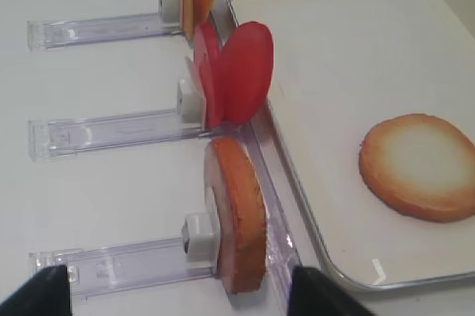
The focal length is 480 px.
- Robot, how far are your fingertips from the shallow white tray @ (x=382, y=39) in millimeters? Leave out the unit.
= 449
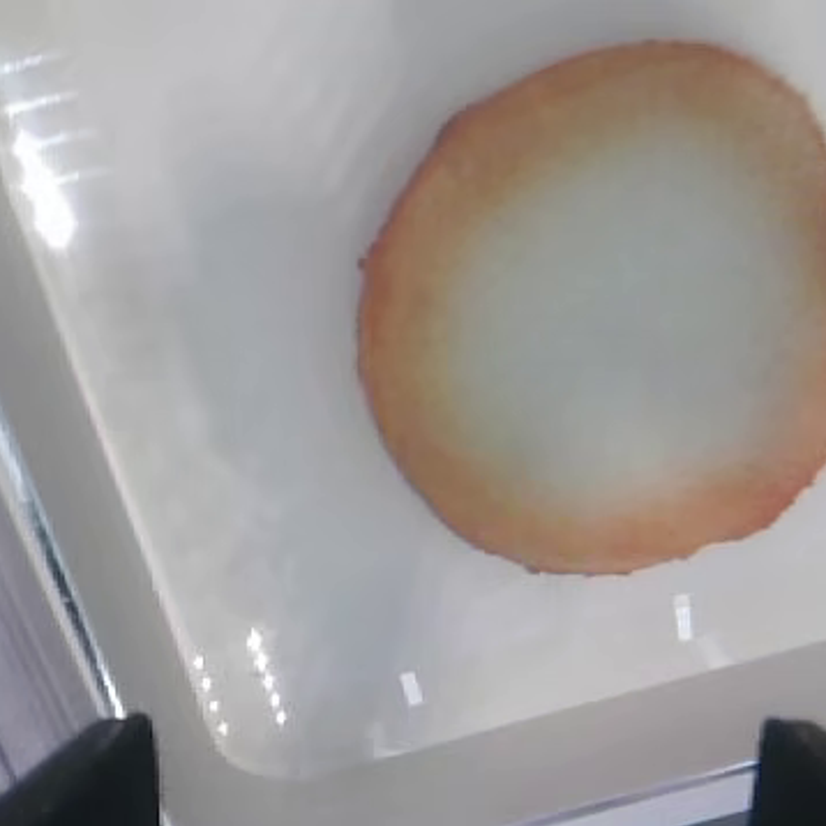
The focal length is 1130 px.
- Robot, how far are your fingertips from the shallow white tray @ (x=158, y=183) in millimeters? Leave out the unit.
= 124
